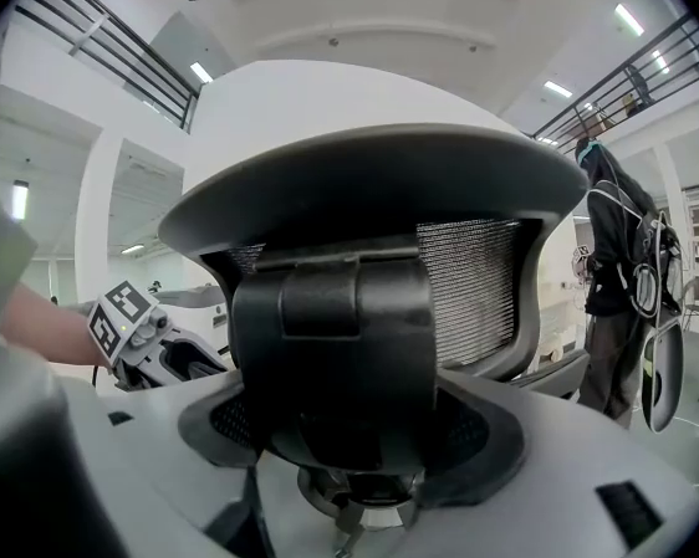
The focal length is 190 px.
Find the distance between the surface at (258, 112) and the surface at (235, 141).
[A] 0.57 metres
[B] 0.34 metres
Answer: B
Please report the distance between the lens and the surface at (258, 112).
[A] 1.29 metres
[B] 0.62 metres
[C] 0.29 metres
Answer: A
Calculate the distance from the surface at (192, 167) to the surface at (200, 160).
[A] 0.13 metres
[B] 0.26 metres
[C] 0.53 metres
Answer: A
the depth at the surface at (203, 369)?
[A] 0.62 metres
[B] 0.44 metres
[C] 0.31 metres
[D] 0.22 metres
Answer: D
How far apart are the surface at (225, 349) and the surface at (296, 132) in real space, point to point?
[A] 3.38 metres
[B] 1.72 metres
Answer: B
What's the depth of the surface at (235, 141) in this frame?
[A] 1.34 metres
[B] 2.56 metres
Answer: A
